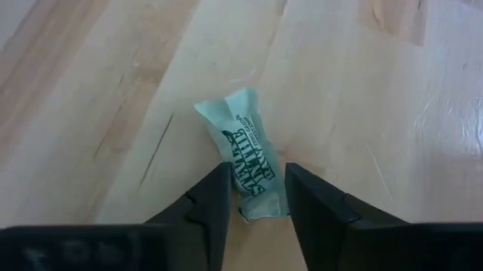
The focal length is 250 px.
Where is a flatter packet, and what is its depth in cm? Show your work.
Pixel: (230, 114)
Edges: (225, 98), (263, 216)
Size in the image = √((263 - 225)² + (216 - 98)²) = 124 px
True size ≈ 5.2 cm
Distance from the camera = focal length × true size / size in the image = 250 × 5.2 / 124 = 10.5 cm
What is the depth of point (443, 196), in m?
0.118
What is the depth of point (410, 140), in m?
0.125
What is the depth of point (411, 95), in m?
0.133
